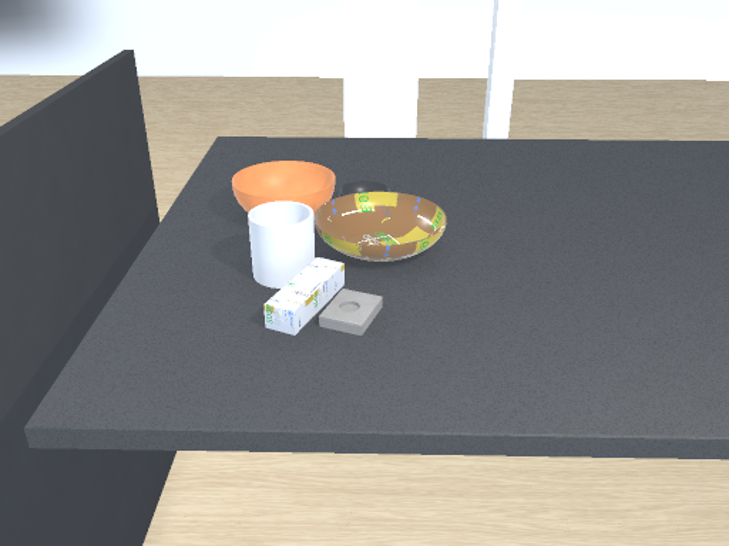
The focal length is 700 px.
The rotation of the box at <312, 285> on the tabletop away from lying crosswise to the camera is 65 deg.
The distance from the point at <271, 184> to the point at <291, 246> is 29.6 centimeters.
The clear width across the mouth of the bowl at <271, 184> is 15.8 centimeters.
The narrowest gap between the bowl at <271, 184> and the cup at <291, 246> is 6.2 centimeters.
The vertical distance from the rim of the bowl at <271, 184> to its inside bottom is 6.7 centimeters.
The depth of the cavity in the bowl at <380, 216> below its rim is 4.8 centimeters.
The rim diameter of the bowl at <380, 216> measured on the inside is 18.9 centimeters.
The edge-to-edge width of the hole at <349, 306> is 2.6 centimeters.
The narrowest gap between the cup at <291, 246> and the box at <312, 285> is 0.7 centimeters.
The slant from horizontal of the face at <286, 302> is 2 deg.
